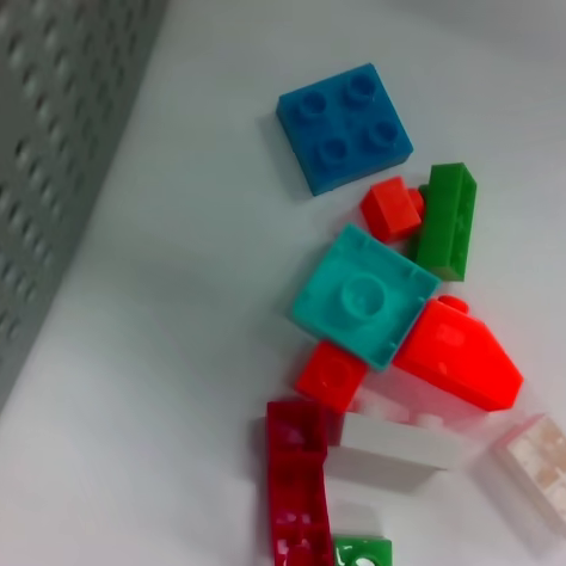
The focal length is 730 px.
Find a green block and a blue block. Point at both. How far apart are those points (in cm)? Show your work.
Green block: pixel (450, 194), depth: about 20.7 cm
Blue block: pixel (346, 136), depth: about 21.4 cm
Offset across the image: about 3.3 cm
Depth offset = 21.4 - 20.7 = 0.7 cm
Total distance = sqrt(offset across the image^2 + depth offset^2) = sqrt(3.3^2 + 0.7^2) = 3.4 cm
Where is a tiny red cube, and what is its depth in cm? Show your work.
Pixel: (333, 373)
Edges: (307, 363), (356, 390)
Apparent size = sqrt((356 - 307)^2 + (390 - 363)^2) = 56 px
True size: about 1.5 cm
Depth = focal length * true size / apparent size = 730 * 1.5 / 56 = 19.6 cm
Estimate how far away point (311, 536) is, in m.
0.193
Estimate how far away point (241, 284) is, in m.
0.214
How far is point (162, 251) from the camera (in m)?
0.215
